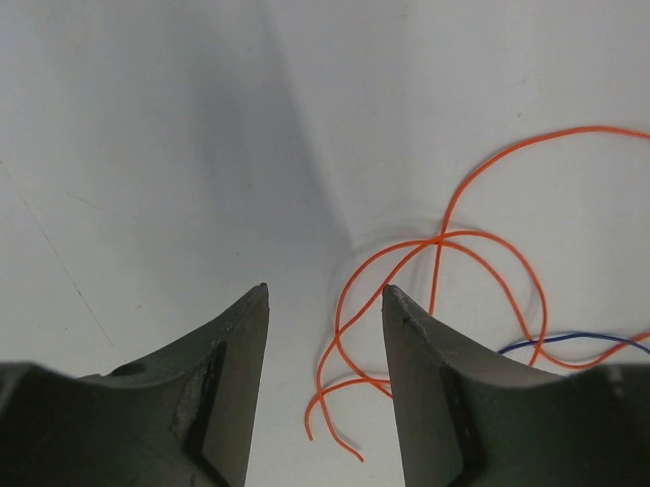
Operator: What's the depth of point column 539, row 156 in this frame? Use m.
Robot: 0.166 m
Operator: Tell me whether point column 569, row 445 is closer to the camera than point column 215, row 108.
Robot: Yes
Operator: How far away does point column 589, row 290 sit from the point where this was shot? Use m.
Robot: 0.183 m
Operator: how far away is point column 397, row 87 from the camera in this shot
Use m.
Robot: 0.160 m
Operator: I'm checking: point column 77, row 61 further than 0.079 m from the camera?
Robot: Yes
Operator: What is the distance between the camera and point column 22, row 198? Use m.
Robot: 0.176 m
